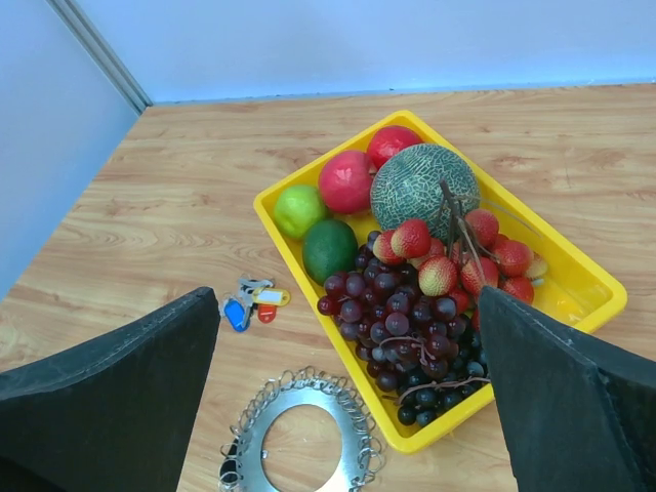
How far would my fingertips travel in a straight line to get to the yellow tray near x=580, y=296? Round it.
37 cm

